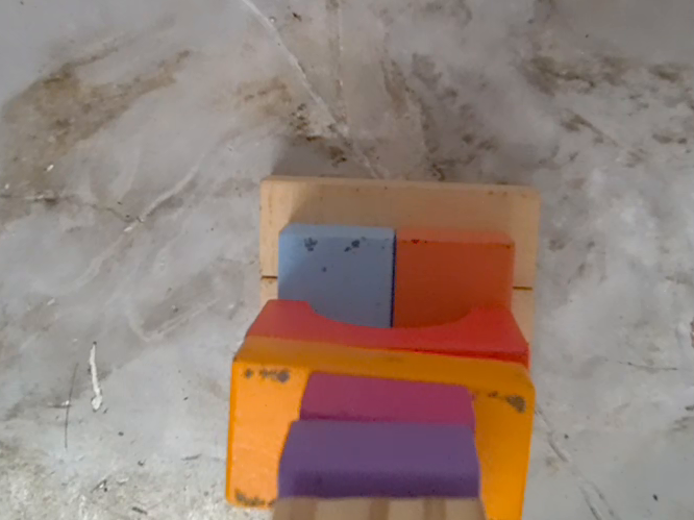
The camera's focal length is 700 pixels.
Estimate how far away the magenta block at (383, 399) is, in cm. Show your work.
Actual span ≈ 3.0 cm
Edges: (303, 395), (473, 405)
Span in the image = sqrt((473 - 303)^2 + (405 - 395)^2) = 170 px
Distance = focal length * actual span / span in the image = 700 * 3.0 / 170 = 12.4 cm
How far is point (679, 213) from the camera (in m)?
0.200
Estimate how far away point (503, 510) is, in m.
0.134
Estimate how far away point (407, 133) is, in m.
0.199
